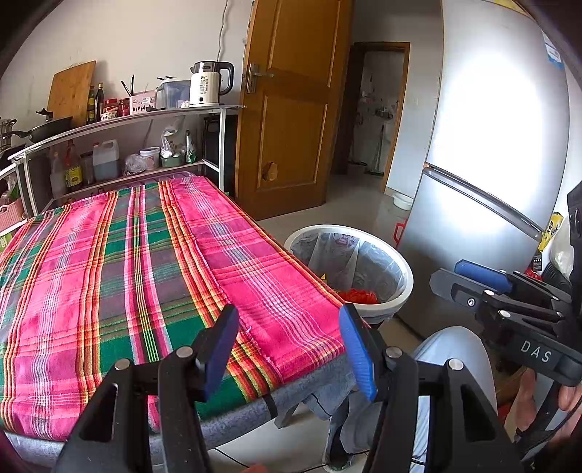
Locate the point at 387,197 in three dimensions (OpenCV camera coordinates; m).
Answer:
(1.168, -0.613, 2.386)

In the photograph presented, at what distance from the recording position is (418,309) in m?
0.76

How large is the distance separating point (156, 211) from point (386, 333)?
0.88 meters

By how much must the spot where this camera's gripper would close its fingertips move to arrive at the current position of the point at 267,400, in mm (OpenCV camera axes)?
(-16, 79, 12)

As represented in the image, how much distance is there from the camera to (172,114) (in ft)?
2.55

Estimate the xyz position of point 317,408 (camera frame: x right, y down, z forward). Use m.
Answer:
(0.051, 0.271, 0.314)

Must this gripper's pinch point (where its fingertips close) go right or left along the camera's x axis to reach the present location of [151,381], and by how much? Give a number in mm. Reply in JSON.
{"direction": "left", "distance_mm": 49}

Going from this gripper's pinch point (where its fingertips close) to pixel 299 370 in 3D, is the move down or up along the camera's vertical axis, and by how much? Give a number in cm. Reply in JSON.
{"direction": "down", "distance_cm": 6.1}

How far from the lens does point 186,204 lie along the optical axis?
40.1 centimetres

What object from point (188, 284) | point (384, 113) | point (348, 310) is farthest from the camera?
point (384, 113)

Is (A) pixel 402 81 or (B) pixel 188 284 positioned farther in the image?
(A) pixel 402 81

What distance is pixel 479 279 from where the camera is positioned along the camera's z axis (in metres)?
0.14

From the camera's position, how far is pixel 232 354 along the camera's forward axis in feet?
0.55

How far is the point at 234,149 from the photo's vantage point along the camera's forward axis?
1.18m

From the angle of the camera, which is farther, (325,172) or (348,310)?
(325,172)

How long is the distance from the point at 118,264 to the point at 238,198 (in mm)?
1093

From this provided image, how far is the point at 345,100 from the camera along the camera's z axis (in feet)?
7.76

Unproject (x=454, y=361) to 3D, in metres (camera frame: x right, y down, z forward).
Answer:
(0.064, 0.043, 0.061)

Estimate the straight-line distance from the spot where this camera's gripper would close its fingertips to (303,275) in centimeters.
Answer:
13.8

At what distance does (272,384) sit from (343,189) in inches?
93.92

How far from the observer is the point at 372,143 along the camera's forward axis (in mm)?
3195

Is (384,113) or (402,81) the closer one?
(402,81)

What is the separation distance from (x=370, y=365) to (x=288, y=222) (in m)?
1.46

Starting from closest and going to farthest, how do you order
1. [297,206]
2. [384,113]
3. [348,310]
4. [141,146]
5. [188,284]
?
[348,310] < [188,284] < [141,146] < [297,206] < [384,113]

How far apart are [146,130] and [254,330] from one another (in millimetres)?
1411

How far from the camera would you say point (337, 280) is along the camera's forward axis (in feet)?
1.73

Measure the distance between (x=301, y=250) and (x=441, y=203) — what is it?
1.691 ft
